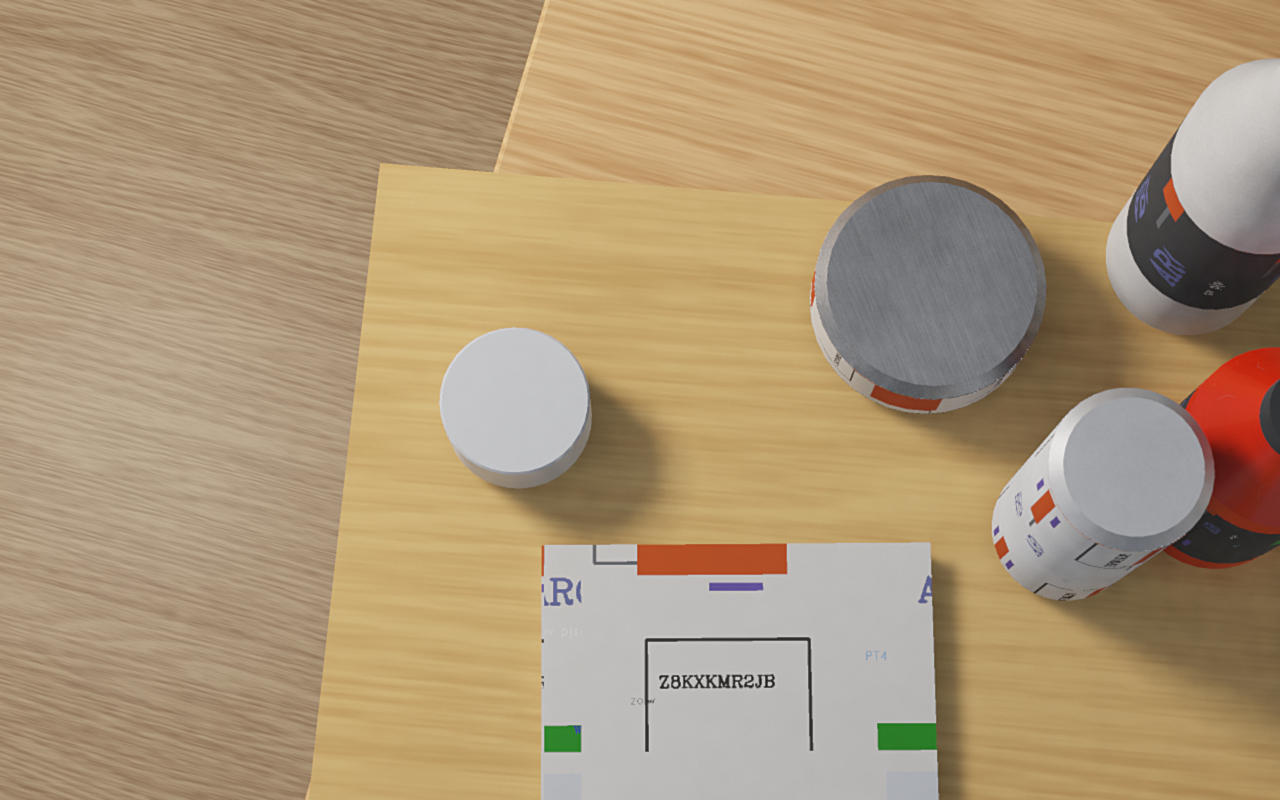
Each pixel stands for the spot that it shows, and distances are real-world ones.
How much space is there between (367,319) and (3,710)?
0.835 m

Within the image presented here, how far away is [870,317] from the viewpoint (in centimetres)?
86.5

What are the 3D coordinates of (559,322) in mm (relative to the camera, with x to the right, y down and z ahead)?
(-31, -29, 901)

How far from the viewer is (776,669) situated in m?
0.864

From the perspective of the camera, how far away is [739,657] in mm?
865

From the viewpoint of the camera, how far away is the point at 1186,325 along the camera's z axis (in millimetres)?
885

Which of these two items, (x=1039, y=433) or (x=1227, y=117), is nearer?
(x=1227, y=117)

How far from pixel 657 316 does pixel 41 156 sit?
0.930 m

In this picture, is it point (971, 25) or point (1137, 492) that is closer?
point (1137, 492)

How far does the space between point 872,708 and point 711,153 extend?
0.222 metres

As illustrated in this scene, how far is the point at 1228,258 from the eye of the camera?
79.8 cm

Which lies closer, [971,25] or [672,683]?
[672,683]

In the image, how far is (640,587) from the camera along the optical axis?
871 millimetres

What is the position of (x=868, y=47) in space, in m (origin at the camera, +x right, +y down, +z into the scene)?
(0.089, -0.137, 0.925)

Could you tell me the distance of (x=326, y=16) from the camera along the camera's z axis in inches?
68.16

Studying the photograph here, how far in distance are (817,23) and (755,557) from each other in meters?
0.214

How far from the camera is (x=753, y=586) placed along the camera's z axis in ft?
2.857
